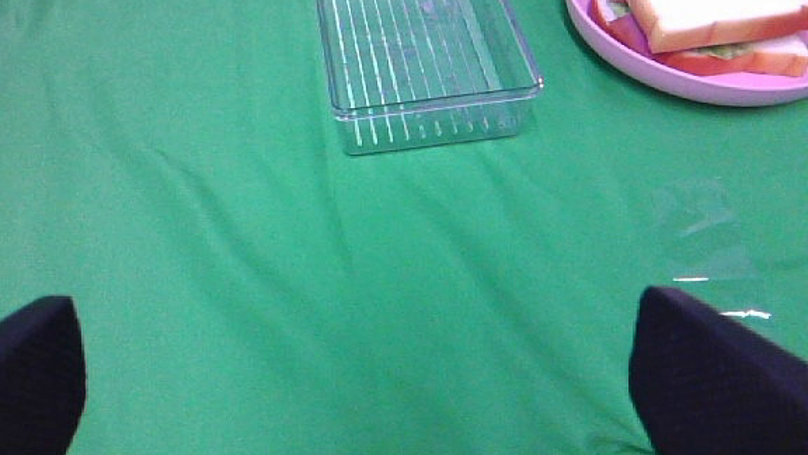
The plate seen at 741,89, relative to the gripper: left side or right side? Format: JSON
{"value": "right"}
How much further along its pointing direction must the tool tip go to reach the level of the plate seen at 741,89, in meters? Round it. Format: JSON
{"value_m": 0.32}
